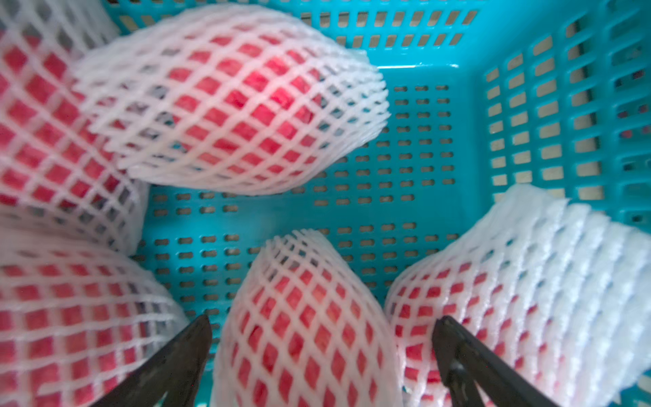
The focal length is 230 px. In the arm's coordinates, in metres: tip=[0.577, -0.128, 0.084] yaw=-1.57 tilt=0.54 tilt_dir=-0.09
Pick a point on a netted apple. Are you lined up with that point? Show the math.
Netted apple: pixel (302, 355)
Going straight down, the gripper lands at: (324, 330)
Error right in the image ≈ -0.009 m
Error up in the image ≈ -0.001 m
Image right, in the arm's axes = (cos(yaw), sin(yaw)) = (cos(-1.57), sin(-1.57)) = (0.001, -1.000)
Image up, in the arm's axes = (-sin(yaw), cos(yaw)) = (1.000, 0.001)
Move = error right × image right + error up × image up = -0.009 × (0.001, -1.000) + (-0.001) × (1.000, 0.001) = (-0.001, 0.009) m
Goal = tip + move = (0.577, -0.128) + (-0.001, 0.009) = (0.576, -0.119) m
Length of the move = √((-0.001)² + 0.009²) = 0.009 m
Lined up (within 0.02 m)? 0.009 < 0.02, so yes
